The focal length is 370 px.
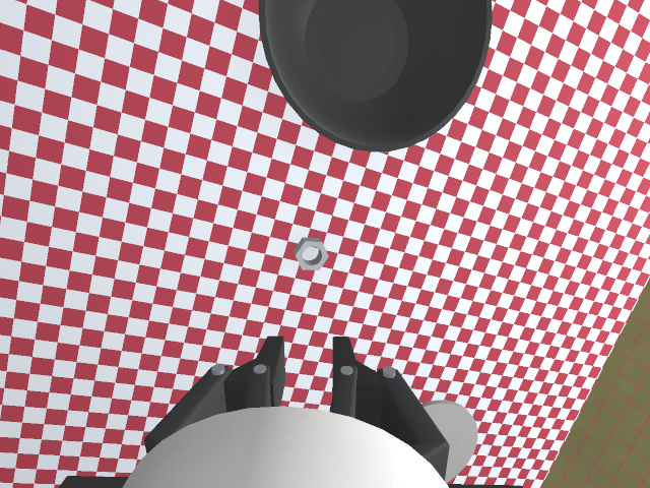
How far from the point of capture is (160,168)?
0.689 ft

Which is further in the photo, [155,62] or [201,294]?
[201,294]

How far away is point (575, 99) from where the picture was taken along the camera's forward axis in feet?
0.851

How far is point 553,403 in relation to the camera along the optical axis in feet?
1.123

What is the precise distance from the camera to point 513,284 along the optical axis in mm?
292

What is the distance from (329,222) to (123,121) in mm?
132

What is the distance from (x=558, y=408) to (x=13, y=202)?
1.485 ft

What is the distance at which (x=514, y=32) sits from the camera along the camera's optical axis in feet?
0.773

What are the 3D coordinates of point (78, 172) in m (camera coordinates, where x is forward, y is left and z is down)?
(0.201, 0.135, -0.039)

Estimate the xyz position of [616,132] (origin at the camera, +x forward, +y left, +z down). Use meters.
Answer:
(0.275, -0.220, -0.084)

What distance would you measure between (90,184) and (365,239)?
16.8cm

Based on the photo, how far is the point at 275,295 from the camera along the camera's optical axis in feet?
0.813

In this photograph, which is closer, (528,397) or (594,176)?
(594,176)

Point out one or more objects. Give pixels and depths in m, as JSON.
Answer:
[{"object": "bowl", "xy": [376, 64], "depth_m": 0.218}, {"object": "nut", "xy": [315, 261], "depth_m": 0.242}]

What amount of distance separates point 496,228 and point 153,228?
237 millimetres

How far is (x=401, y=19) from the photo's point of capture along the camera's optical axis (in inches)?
8.40

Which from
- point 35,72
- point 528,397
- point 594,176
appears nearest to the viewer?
point 35,72

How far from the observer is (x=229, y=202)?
0.735ft
